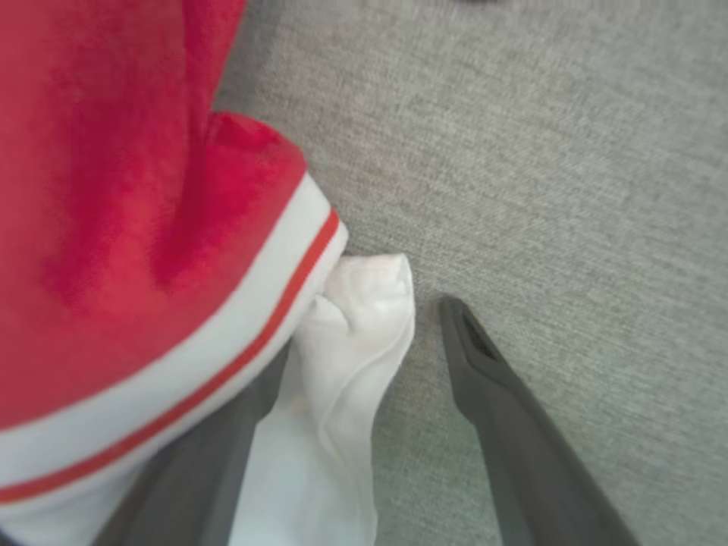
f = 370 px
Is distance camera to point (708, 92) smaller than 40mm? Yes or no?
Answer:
No.
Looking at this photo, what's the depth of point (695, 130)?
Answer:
About 84mm from the camera.
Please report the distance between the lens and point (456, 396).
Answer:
Around 86mm.
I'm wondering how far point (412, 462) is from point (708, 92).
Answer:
Around 117mm, point to point.
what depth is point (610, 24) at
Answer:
It's about 81mm away.
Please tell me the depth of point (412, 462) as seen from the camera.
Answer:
It's roughly 106mm from the lens.
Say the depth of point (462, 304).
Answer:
Estimated at 93mm.
